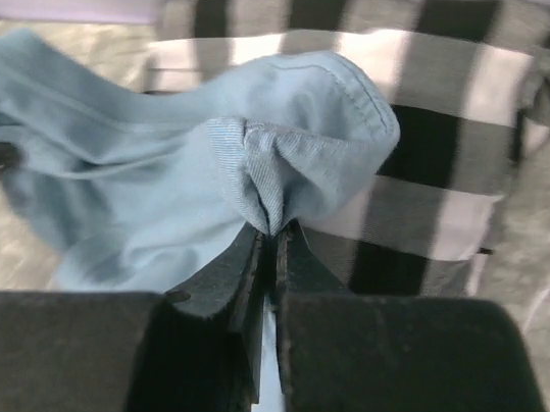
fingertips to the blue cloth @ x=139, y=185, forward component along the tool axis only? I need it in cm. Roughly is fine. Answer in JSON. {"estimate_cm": 5}
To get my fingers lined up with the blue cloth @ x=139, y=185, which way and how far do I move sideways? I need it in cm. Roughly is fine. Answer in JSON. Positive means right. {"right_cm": -8}
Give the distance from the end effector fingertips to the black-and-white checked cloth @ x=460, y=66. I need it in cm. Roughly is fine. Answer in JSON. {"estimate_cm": 14}
